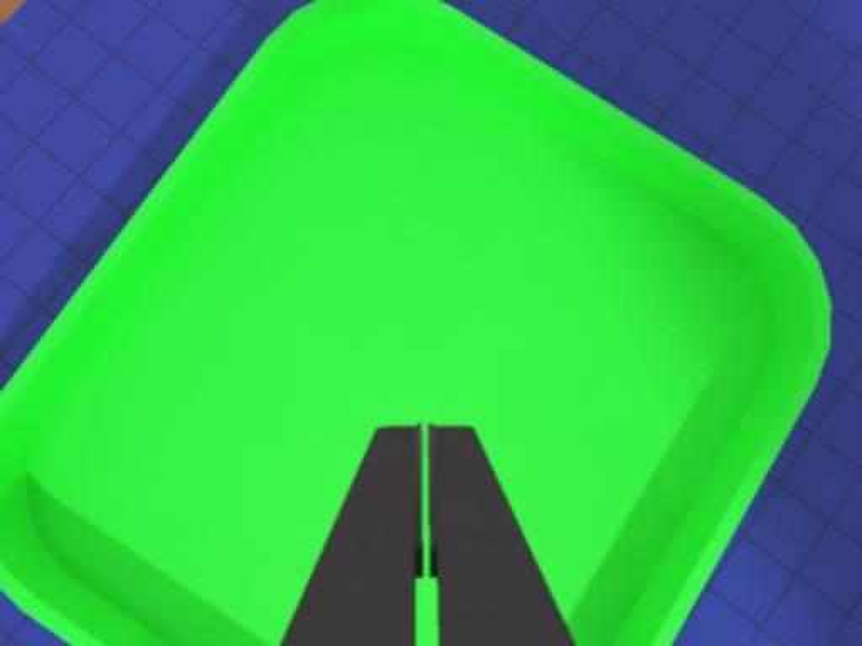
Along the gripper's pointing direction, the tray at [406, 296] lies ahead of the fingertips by 16 cm.
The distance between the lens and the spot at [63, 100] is 32 cm.
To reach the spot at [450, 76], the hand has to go right.
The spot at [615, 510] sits 19 cm from the gripper's fingertips.
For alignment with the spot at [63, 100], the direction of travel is left.
